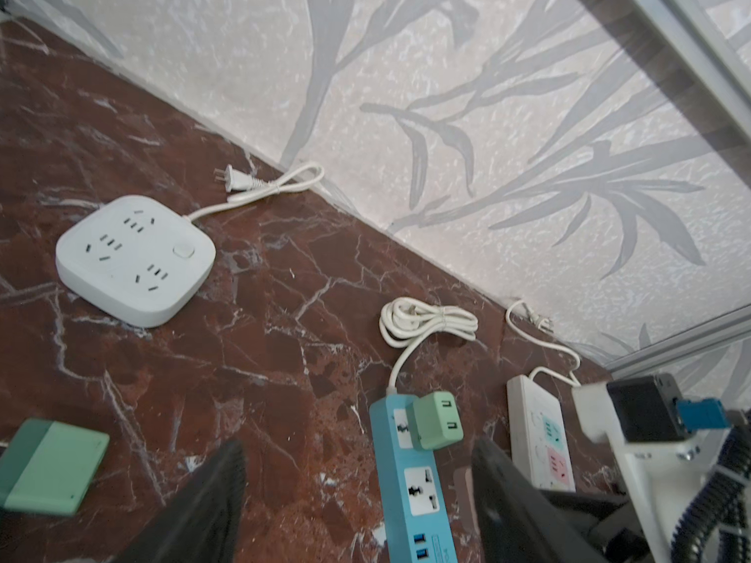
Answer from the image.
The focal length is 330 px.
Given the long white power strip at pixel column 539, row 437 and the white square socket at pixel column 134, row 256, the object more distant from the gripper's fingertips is the long white power strip.
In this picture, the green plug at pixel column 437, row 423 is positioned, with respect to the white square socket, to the right.
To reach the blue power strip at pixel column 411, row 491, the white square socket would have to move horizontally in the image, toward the right.
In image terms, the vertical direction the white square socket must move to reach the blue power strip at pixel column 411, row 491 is down.
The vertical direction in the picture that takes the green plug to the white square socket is up.
